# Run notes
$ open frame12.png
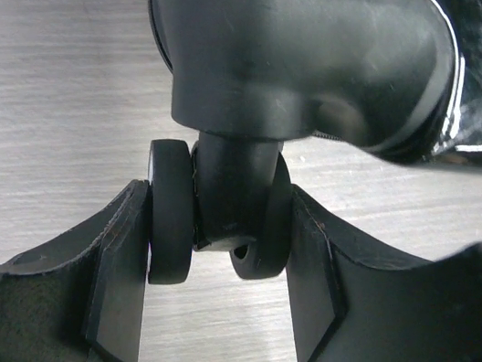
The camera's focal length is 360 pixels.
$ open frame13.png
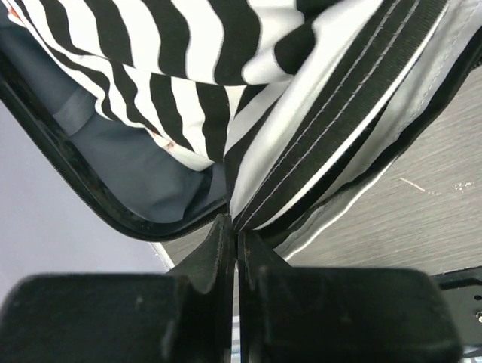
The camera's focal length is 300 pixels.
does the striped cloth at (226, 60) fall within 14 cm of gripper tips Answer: yep
